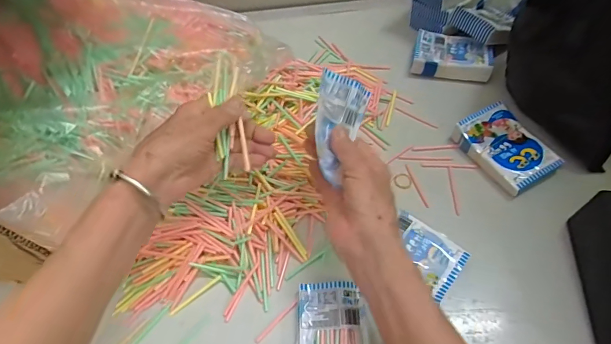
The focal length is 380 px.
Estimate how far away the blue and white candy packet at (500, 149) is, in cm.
45.6
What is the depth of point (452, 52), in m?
0.537
